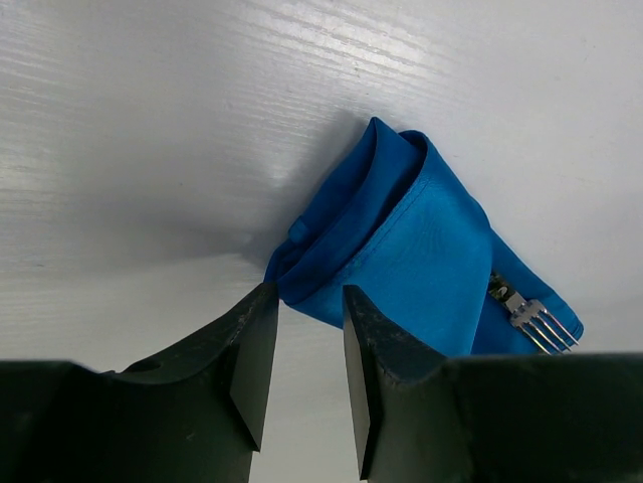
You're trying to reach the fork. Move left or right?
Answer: Right.
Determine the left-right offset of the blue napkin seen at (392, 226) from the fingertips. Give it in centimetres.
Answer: 3.2 centimeters to the right.
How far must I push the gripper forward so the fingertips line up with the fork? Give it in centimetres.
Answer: 4.4 centimeters.
